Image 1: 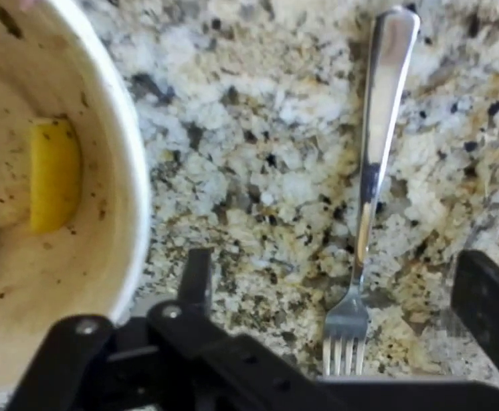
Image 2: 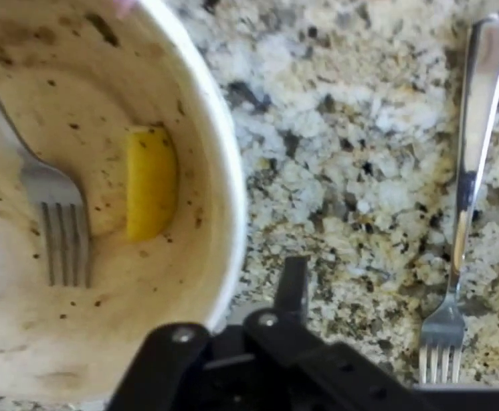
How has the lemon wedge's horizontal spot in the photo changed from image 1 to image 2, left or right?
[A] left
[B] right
[B] right

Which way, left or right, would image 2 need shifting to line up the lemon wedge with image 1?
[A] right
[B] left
[B] left

